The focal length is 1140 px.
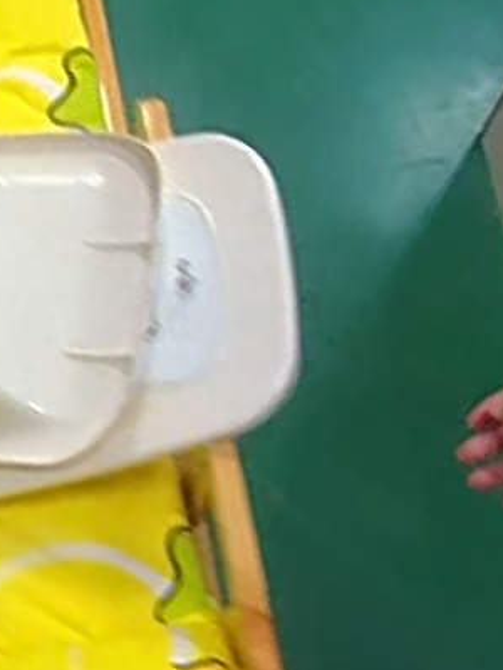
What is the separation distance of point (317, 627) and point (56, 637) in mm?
548

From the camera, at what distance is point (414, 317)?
1779 millimetres

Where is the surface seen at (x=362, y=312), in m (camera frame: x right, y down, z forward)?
(0.167, -0.031, 1.771)

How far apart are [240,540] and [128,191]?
0.364 metres

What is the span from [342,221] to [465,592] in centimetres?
60.3

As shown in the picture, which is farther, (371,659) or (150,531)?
(371,659)

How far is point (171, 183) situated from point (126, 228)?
63mm

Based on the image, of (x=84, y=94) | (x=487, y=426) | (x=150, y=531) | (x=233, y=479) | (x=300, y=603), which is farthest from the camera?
(x=300, y=603)

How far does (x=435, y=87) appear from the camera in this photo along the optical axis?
192.9cm

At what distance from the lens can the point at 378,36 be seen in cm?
196.5

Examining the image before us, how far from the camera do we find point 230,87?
1840 millimetres

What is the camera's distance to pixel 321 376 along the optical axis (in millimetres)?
1722

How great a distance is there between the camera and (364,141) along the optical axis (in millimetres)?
1874

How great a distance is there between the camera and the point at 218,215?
3.717 feet

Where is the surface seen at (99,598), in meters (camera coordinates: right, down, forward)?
(-0.154, 0.268, 1.130)

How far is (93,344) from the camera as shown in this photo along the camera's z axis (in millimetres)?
1104

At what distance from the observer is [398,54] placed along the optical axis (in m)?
1.947

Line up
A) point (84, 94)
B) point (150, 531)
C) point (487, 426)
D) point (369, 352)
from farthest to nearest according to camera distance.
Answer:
point (369, 352)
point (84, 94)
point (150, 531)
point (487, 426)

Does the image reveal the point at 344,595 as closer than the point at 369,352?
Yes

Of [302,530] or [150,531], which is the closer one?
[150,531]

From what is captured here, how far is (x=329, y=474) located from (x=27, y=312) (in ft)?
2.214

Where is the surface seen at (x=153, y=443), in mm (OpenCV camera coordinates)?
(-95, 105, 1098)

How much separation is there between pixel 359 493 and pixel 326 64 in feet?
2.336
